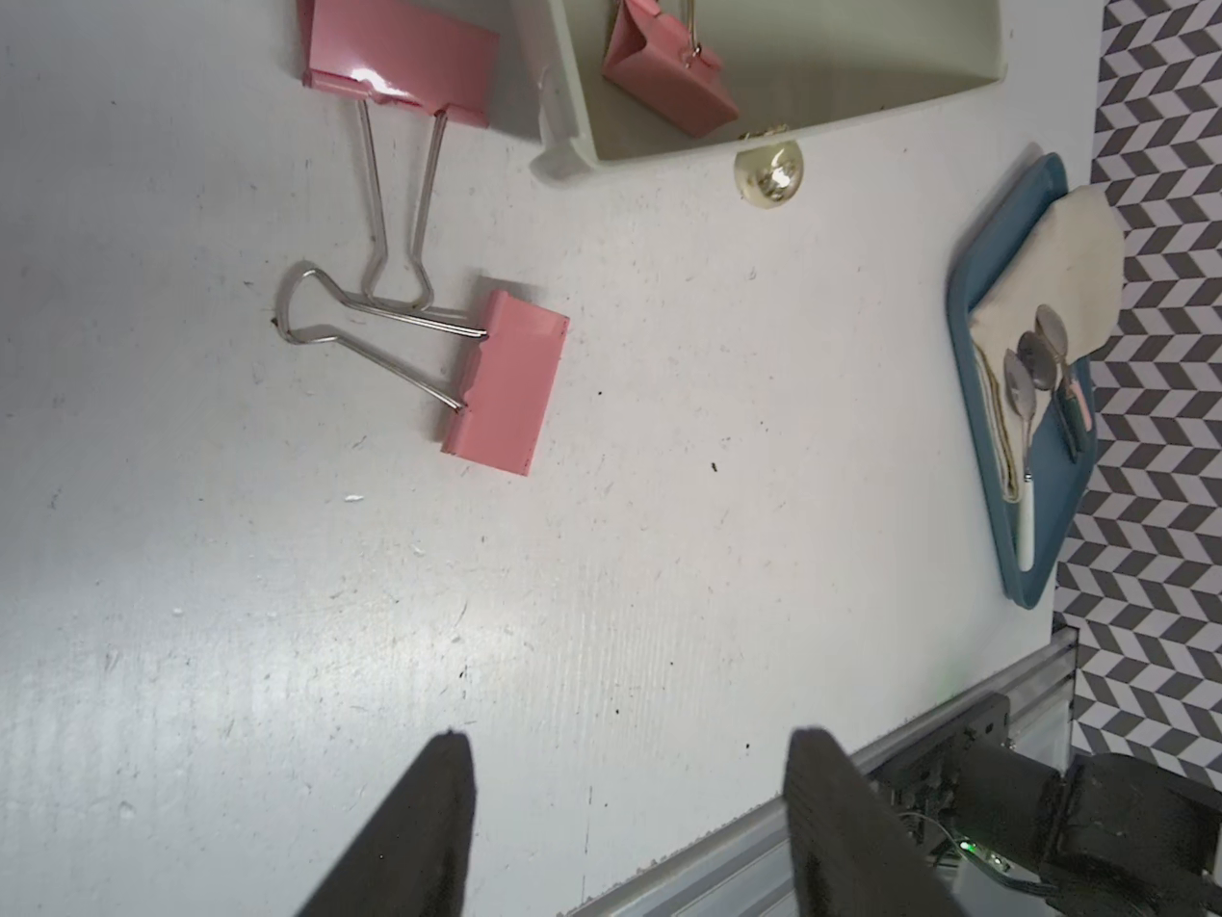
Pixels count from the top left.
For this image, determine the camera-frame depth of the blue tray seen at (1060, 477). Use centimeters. ~58 cm
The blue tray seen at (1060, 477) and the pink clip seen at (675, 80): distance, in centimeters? ~55 cm
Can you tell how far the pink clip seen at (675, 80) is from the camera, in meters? ~0.22 m
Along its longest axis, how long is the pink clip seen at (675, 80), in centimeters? ~5 cm
